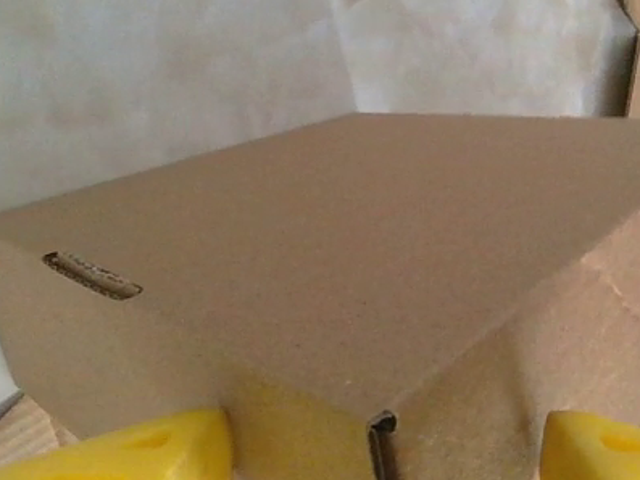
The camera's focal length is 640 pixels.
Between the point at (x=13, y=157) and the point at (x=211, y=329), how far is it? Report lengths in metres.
That's roughly 0.116 m.

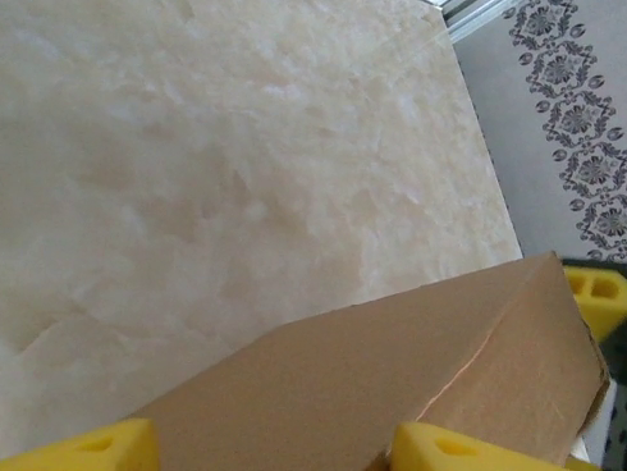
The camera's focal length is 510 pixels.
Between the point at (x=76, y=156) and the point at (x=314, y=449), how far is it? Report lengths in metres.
That's roughly 0.184 m.

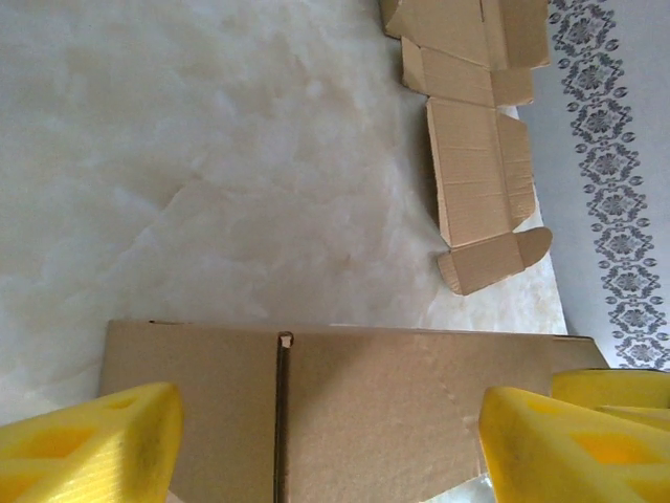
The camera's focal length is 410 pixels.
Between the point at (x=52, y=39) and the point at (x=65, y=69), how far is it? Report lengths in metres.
That's roughly 0.014 m.

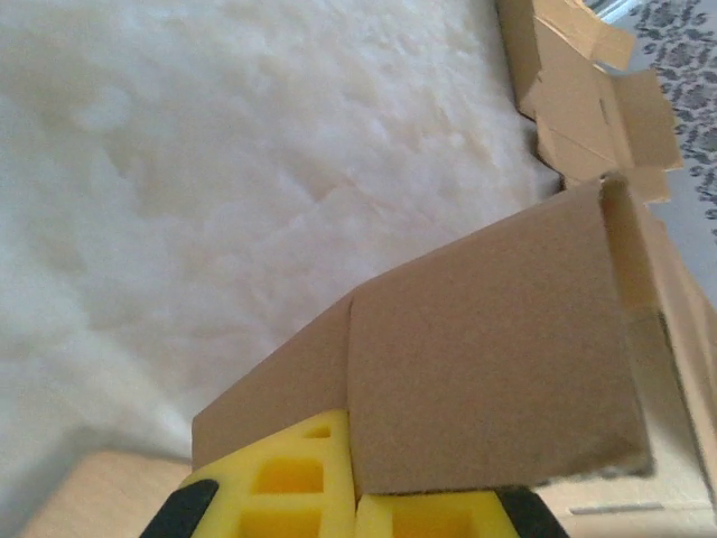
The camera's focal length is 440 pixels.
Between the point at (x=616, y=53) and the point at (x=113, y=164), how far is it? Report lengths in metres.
That's roughly 0.629 m.

